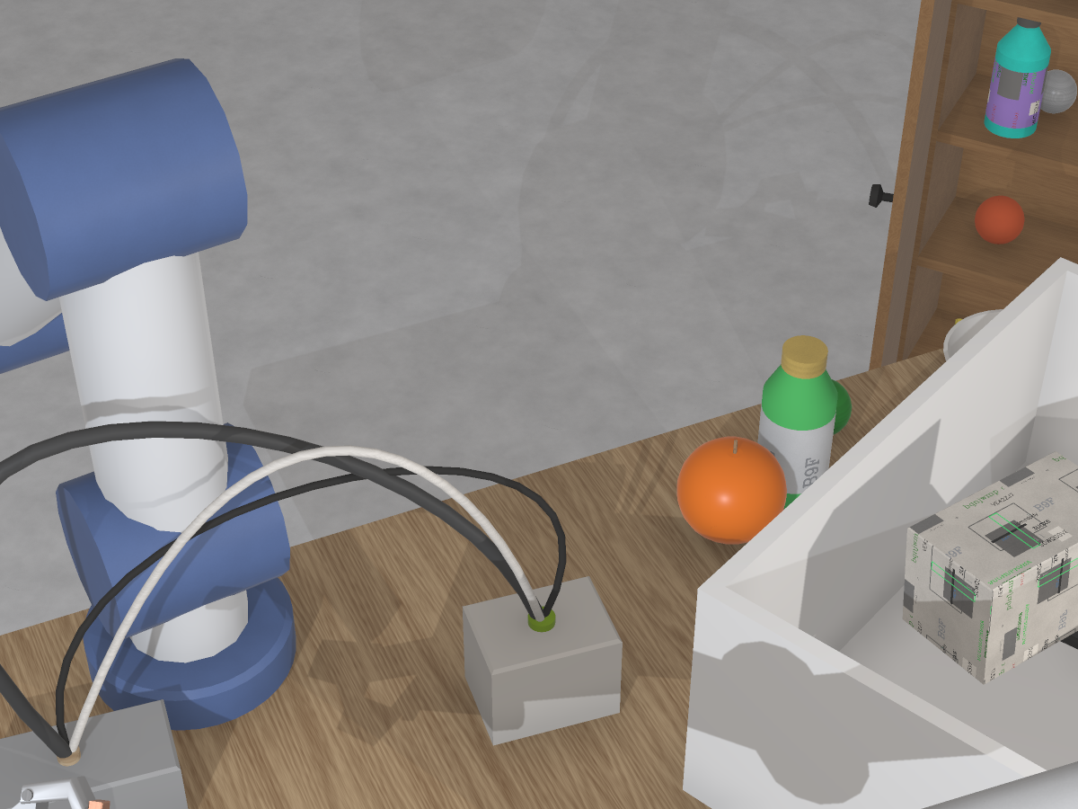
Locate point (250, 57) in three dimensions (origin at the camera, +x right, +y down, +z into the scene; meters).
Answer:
(-0.522, -0.627, 3.483)

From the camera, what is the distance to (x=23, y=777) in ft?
3.577

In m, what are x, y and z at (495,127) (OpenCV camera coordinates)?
(-0.075, -0.475, 3.302)

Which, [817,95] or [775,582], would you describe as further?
[817,95]

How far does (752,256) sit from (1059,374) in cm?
171.6

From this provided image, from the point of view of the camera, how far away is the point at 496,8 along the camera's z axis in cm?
362.2

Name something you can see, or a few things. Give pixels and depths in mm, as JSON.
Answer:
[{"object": "box", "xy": [998, 570], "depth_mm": 1049}]

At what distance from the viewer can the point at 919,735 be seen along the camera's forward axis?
97.8 centimetres

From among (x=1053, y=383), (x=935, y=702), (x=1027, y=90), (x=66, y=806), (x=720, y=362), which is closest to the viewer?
(x=66, y=806)

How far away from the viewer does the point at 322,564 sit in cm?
129.3

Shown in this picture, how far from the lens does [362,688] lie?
1209 millimetres

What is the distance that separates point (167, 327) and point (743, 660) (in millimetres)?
357

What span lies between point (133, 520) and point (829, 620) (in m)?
0.426

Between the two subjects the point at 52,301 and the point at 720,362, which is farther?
the point at 720,362

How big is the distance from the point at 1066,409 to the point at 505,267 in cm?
173.4

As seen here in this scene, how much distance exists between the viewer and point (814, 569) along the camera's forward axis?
1133 millimetres

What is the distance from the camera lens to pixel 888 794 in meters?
1.018

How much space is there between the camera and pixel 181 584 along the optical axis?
1119 mm
